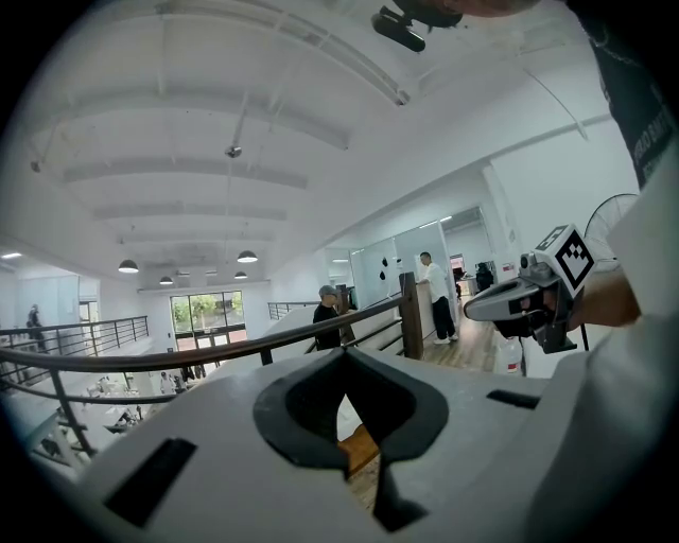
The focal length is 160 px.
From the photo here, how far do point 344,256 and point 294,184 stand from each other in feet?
9.047

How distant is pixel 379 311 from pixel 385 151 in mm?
2161

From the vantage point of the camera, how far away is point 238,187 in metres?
3.134

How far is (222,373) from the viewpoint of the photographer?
1.562 meters

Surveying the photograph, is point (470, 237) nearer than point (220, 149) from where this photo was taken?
No

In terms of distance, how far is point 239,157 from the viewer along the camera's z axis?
2.395 m

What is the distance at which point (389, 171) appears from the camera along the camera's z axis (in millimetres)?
1935

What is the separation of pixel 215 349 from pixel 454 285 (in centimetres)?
405.2

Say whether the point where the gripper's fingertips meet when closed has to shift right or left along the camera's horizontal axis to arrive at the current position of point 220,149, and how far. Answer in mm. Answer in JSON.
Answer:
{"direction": "left", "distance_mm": 2162}

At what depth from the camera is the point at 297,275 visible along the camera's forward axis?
15.750 ft

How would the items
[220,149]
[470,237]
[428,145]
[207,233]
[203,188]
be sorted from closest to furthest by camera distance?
1. [428,145]
2. [220,149]
3. [203,188]
4. [207,233]
5. [470,237]

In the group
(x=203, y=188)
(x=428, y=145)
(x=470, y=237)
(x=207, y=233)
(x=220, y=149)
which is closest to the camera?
(x=428, y=145)

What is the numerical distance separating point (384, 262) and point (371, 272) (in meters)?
0.569

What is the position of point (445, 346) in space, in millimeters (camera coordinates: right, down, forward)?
(1784, 1313, 2319)

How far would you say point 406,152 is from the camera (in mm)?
1700

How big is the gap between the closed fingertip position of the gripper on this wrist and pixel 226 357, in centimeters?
93.0

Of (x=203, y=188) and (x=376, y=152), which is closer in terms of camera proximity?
(x=376, y=152)

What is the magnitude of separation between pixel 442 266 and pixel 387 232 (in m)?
1.622

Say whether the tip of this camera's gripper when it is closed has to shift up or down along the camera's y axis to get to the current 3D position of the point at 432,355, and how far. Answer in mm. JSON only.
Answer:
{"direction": "down", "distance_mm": 1286}

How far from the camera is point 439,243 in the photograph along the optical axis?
3.311 m

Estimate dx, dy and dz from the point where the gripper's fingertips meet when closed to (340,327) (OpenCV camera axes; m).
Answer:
(-0.016, 0.364, 1.017)

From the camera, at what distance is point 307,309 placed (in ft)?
8.551

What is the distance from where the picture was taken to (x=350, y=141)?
2.434 m

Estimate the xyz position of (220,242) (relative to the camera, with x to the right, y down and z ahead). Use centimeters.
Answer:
(-440.3, -101.2, 498.9)

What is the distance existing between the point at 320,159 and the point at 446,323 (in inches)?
159.06

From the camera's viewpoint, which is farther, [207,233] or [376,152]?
[207,233]

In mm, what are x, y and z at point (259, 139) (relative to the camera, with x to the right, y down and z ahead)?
(-1404, -2252, 2124)
